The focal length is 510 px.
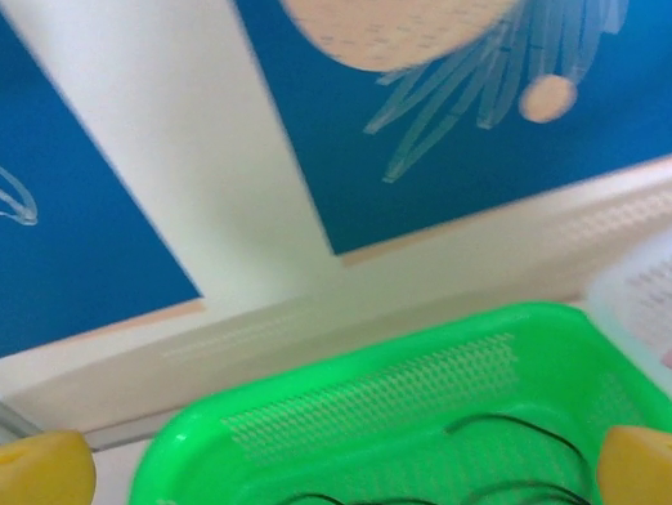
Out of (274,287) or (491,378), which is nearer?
(491,378)

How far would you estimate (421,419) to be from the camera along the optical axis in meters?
0.428

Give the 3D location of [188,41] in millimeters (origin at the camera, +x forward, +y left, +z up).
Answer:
(311, 90, 128)

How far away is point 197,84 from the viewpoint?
32.9cm

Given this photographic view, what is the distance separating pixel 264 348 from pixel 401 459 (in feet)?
0.569

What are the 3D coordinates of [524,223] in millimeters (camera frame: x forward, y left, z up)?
(443, -165, 25)

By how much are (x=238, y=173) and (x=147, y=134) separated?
0.222 ft

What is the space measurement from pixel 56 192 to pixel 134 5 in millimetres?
151

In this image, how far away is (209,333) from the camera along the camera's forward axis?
48.7 centimetres

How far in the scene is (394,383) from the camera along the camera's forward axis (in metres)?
0.405

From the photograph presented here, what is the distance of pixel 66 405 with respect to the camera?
1.750ft

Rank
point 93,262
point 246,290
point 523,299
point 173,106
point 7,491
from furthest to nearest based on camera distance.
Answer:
point 523,299
point 246,290
point 93,262
point 173,106
point 7,491

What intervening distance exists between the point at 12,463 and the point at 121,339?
0.432 meters

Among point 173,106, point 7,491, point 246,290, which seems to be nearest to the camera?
point 7,491

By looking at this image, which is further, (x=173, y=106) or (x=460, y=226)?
(x=460, y=226)

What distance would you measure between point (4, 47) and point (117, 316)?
23.9cm

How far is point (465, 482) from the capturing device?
15.51 inches

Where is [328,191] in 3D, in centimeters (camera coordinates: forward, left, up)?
(39.7, 0.6, 4.7)

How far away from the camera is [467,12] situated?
1.051 ft

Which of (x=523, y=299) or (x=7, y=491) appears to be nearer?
(x=7, y=491)

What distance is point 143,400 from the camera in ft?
1.779

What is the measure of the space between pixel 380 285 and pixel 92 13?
1.003 feet

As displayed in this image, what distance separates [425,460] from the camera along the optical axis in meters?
0.414
